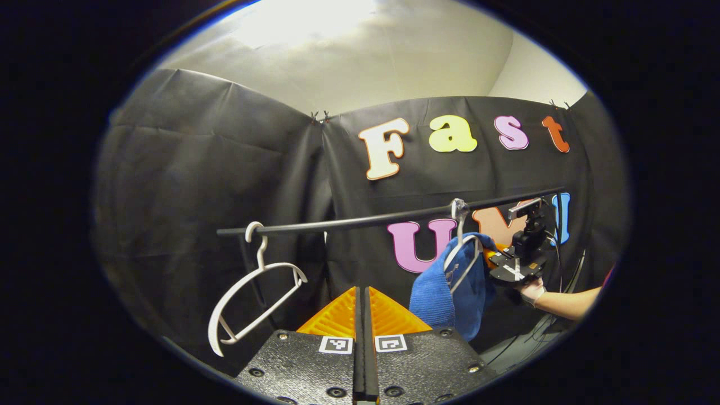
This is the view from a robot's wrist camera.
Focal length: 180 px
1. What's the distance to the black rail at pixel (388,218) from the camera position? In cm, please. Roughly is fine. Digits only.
26
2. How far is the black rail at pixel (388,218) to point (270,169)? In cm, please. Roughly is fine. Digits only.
55
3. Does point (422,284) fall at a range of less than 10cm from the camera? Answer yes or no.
no
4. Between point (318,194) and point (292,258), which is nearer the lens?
point (292,258)
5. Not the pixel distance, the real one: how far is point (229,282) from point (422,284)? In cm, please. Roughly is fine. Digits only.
53
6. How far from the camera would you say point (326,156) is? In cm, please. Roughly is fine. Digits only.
90
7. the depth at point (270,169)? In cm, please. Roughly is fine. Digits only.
61
